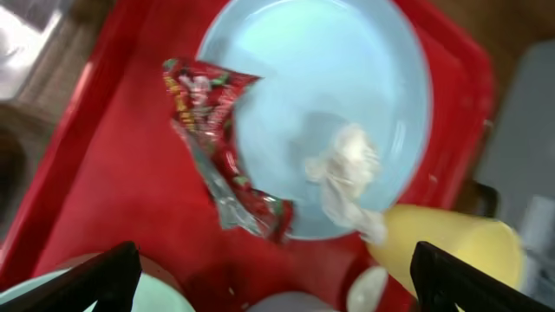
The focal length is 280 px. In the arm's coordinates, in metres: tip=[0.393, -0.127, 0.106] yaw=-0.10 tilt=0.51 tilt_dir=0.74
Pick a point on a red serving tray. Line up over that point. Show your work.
Red serving tray: pixel (116, 191)
Going straight down, the gripper lands at: (230, 203)
Offset right in the image ~ -0.066 m
Offset up in the image ~ 0.003 m
Image right, in the arm's axes = (cos(yaw), sin(yaw)) = (cos(-0.10), sin(-0.10)) = (0.995, -0.100)
Image up, in the arm's axes = (-sin(yaw), cos(yaw)) = (0.100, 0.995)
Move = offset right * image right + offset up * image up = -0.066 * (0.995, -0.100) + 0.003 * (0.100, 0.995) = (-0.065, 0.010) m
Target = tip + move = (0.393, -0.127) + (-0.065, 0.010) = (0.328, -0.117) m
Length of the move = sqrt((-0.065)**2 + 0.010**2) = 0.066 m
Lined up before moving (within 0.02 m)? 0.066 >= 0.02, so no
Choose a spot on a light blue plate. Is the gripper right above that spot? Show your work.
Light blue plate: pixel (332, 50)
Going straight down, the gripper lands at: (230, 203)
Offset right in the image ~ 0.083 m
Offset up in the image ~ 0.105 m
Image right, in the arm's axes = (cos(yaw), sin(yaw)) = (cos(-0.10), sin(-0.10)) = (0.995, -0.100)
Image up, in the arm's axes = (-sin(yaw), cos(yaw)) = (0.100, 0.995)
Move = offset right * image right + offset up * image up = 0.083 * (0.995, -0.100) + 0.105 * (0.100, 0.995) = (0.093, 0.096) m
Target = tip + move = (0.393, -0.127) + (0.093, 0.096) = (0.486, -0.031) m
Length of the move = sqrt(0.093**2 + 0.096**2) = 0.134 m
Lined up (within 0.02 m)? 0.134 >= 0.02, so no
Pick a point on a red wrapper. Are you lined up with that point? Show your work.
Red wrapper: pixel (206, 87)
Going straight down, the gripper lands at: (230, 203)
Offset right in the image ~ -0.014 m
Offset up in the image ~ 0.066 m
Image right, in the arm's axes = (cos(yaw), sin(yaw)) = (cos(-0.10), sin(-0.10)) = (0.995, -0.100)
Image up, in the arm's axes = (-sin(yaw), cos(yaw)) = (0.100, 0.995)
Move = offset right * image right + offset up * image up = -0.014 * (0.995, -0.100) + 0.066 * (0.100, 0.995) = (-0.007, 0.067) m
Target = tip + move = (0.393, -0.127) + (-0.007, 0.067) = (0.386, -0.060) m
Length of the move = sqrt((-0.007)**2 + 0.067**2) = 0.067 m
Lined up (within 0.02 m)? 0.067 >= 0.02, so no
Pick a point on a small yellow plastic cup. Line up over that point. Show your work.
Small yellow plastic cup: pixel (477, 238)
Going straight down, the gripper lands at: (230, 203)
Offset right in the image ~ 0.148 m
Offset up in the image ~ -0.023 m
Image right, in the arm's axes = (cos(yaw), sin(yaw)) = (cos(-0.10), sin(-0.10)) = (0.995, -0.100)
Image up, in the arm's axes = (-sin(yaw), cos(yaw)) = (0.100, 0.995)
Move = offset right * image right + offset up * image up = 0.148 * (0.995, -0.100) + (-0.023) * (0.100, 0.995) = (0.145, -0.038) m
Target = tip + move = (0.393, -0.127) + (0.145, -0.038) = (0.538, -0.165) m
Length of the move = sqrt(0.145**2 + (-0.038)**2) = 0.150 m
Lined up before moving (within 0.02 m)? 0.150 >= 0.02, so no
